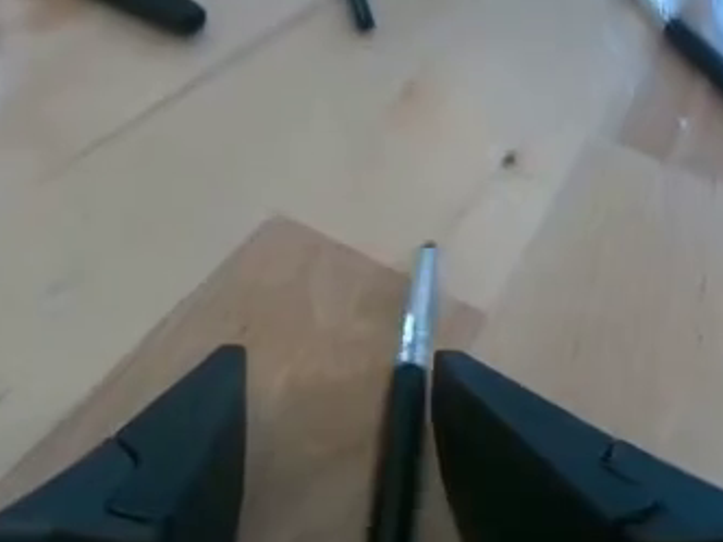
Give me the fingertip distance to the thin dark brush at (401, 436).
Roughly 11 millimetres.

